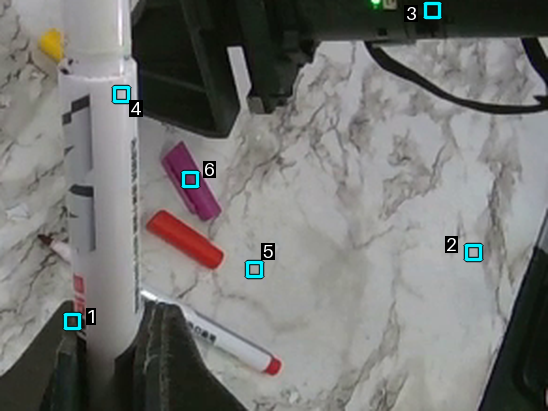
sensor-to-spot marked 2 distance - 0.499 m
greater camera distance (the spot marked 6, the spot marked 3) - the spot marked 6
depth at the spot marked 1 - 0.124 m
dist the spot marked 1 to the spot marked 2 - 0.409 m
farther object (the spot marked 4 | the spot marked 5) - the spot marked 5
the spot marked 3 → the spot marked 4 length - 0.188 m
